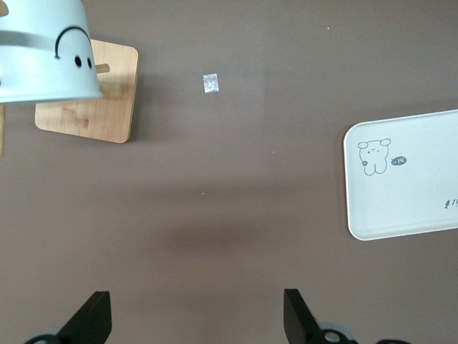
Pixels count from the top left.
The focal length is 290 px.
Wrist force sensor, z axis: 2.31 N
The small scrap located at 211,83 closer than 80cm to the fingertips? Write 1 for yes and 0 for no. -> 1
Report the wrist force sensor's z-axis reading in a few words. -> 2.31 N
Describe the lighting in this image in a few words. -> Soft, with faint shadows
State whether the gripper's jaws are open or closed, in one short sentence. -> The gripper's jaws are open.
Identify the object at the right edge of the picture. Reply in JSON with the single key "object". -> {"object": "white rectangular tray with a cartoon animal drawing"}
